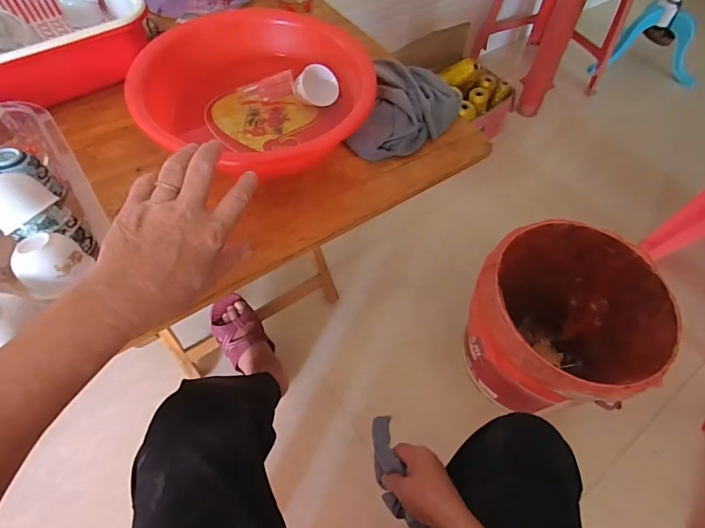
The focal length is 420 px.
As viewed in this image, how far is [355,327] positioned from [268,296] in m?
0.227

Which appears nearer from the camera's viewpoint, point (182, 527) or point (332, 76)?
point (182, 527)

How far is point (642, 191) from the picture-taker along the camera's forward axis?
116.4cm

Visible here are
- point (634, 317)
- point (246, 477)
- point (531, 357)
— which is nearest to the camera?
point (246, 477)

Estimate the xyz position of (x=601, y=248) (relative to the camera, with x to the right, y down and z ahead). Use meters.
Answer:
(0.492, -0.031, 0.795)

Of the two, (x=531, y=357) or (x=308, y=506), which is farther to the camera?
(x=308, y=506)

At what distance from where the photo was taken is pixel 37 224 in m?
0.392

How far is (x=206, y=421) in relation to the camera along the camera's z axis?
44.8 centimetres

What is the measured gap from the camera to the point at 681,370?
0.937m

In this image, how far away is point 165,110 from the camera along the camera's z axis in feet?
1.560

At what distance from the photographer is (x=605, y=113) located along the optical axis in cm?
174.1

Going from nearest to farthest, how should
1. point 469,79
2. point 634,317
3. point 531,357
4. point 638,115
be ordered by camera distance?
point 531,357 < point 634,317 < point 469,79 < point 638,115

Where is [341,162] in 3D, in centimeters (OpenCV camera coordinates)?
(-1.2, -12.8, 51.6)

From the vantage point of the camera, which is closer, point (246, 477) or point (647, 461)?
point (246, 477)

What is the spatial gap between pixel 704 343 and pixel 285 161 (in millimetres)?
1116

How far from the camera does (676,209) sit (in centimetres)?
107.3

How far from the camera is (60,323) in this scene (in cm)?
26.2

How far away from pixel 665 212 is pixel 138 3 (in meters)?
1.283

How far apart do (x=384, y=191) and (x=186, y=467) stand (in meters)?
0.357

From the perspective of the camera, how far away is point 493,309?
68.7 centimetres

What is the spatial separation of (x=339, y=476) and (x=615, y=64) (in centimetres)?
181.1

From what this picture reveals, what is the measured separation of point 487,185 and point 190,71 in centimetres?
121.4

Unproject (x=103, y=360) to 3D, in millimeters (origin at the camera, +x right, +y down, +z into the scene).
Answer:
(-156, 60, 273)
